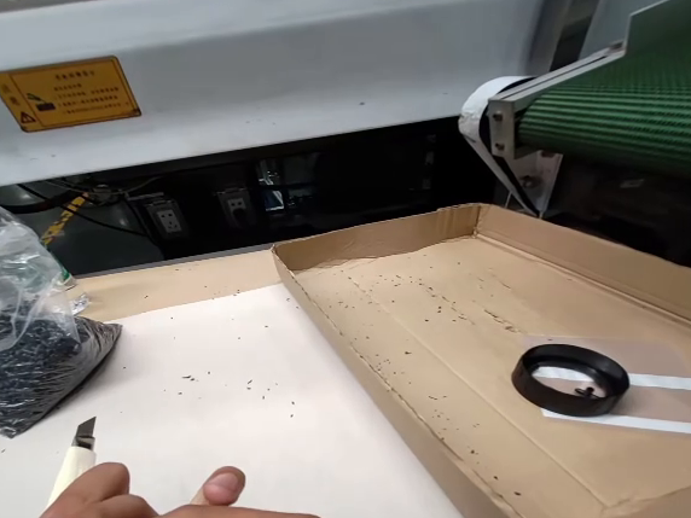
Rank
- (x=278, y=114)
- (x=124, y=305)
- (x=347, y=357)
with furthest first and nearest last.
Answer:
(x=278, y=114), (x=124, y=305), (x=347, y=357)

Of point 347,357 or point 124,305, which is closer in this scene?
point 347,357

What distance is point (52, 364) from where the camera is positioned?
11.86 inches

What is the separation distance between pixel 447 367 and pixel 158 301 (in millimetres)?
382

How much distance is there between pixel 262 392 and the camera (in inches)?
12.80

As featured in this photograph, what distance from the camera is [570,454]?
0.883 ft

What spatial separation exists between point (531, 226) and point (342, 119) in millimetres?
316

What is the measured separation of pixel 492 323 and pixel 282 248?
0.262m

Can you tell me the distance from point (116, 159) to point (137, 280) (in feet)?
0.742

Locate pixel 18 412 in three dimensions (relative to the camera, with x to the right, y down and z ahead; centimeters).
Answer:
(-29.7, 18.5, 28.5)

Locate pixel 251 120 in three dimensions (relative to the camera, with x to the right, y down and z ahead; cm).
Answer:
(-12.8, -24.1, 53.7)

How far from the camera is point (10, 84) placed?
42.2 cm

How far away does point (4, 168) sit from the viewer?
0.473m

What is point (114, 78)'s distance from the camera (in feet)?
1.491

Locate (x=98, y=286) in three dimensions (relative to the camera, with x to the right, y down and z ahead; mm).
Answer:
(-377, 54, 531)

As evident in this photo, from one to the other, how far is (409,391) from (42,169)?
582mm

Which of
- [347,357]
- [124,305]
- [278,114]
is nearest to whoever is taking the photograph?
[347,357]

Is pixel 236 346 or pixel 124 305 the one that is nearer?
pixel 236 346

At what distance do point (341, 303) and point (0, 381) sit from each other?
35.3 cm

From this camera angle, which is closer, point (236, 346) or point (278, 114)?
point (236, 346)

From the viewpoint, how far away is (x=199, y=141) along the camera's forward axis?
0.536 metres

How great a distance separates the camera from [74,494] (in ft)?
0.381

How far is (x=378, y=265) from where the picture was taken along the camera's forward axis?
536 millimetres
